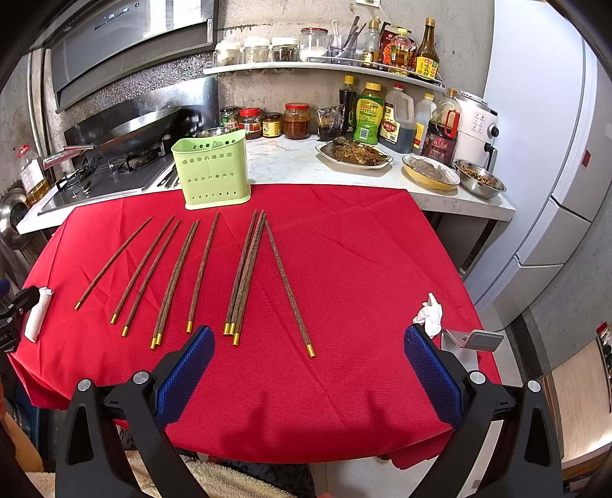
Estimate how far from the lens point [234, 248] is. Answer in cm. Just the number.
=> 37.1
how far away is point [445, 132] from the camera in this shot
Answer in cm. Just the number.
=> 58.9
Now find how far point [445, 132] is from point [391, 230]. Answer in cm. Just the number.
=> 49.1
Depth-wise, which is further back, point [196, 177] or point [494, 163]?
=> point [494, 163]
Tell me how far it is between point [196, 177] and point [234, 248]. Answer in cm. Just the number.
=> 17.1
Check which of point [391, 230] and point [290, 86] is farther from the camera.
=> point [290, 86]
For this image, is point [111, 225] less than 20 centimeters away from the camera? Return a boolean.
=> false
